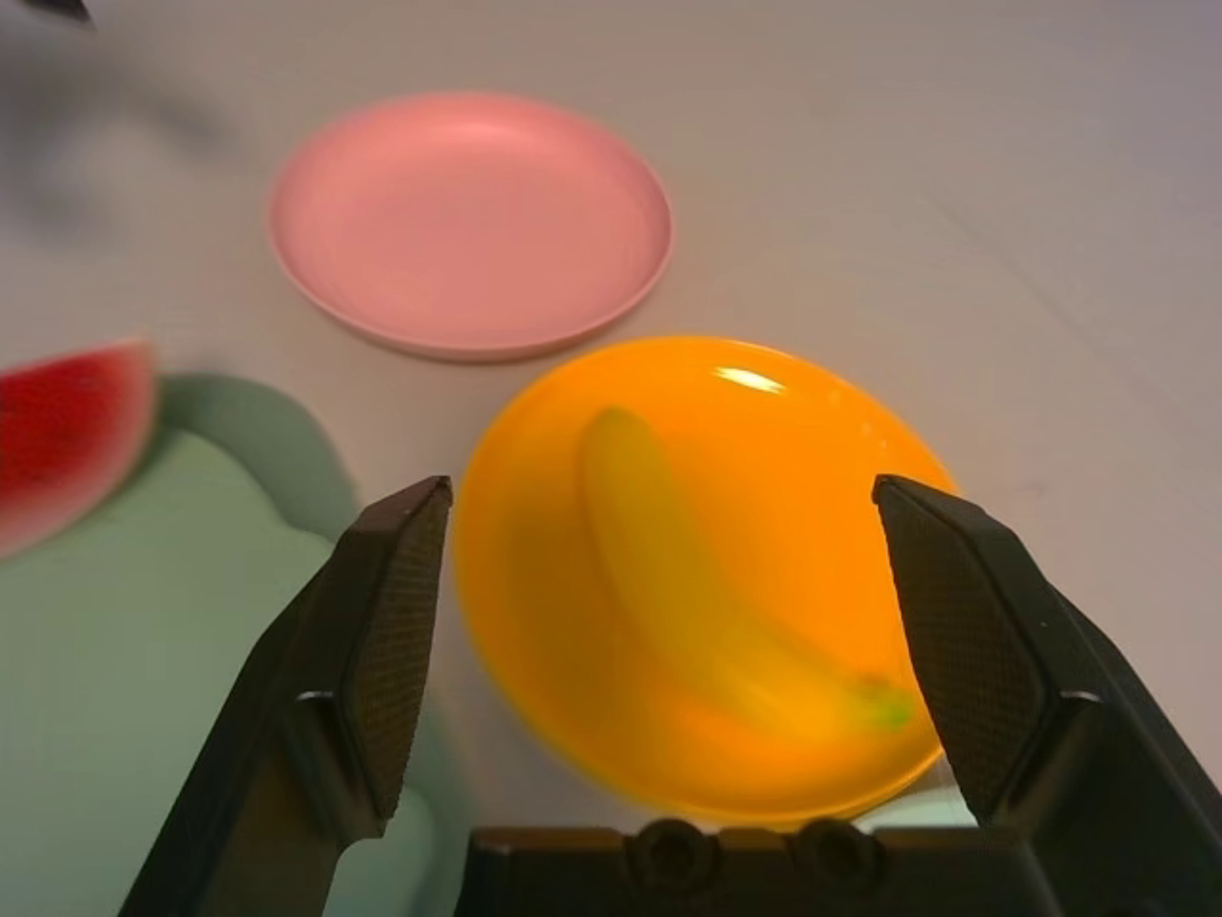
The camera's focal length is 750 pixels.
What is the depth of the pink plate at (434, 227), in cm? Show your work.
Actual span ≈ 18.8 cm
Opposite edges: (272, 227), (671, 227)
Span in pixels = 671 - 272 = 399 px
Depth = focal length * actual span / span in pixels = 750 * 18.8 / 399 = 35.3 cm
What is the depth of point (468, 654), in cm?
25.8
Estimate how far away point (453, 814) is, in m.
0.23
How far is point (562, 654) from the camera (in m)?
0.26
